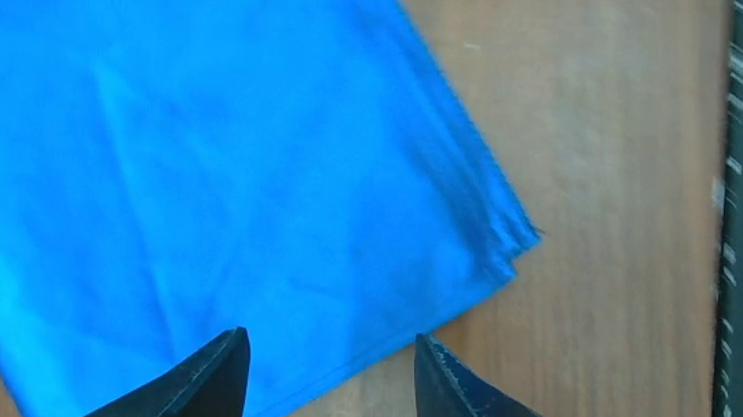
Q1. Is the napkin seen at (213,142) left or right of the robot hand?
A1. left

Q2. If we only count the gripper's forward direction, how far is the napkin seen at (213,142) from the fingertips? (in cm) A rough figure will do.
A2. 11

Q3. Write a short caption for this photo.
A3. Dark gripper fingers poised over a blue cloth on a wooden surface.

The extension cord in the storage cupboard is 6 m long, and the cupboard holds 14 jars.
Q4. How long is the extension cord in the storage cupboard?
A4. The extension cord is 6 m long.

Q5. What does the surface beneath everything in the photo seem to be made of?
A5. It seems to be made of wood.

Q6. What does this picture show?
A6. A bright blue folded cloth lies on a brown wood-grain surface, with two dark gripper fingers at the bottom and a dark strip with pale marks along the right edge.

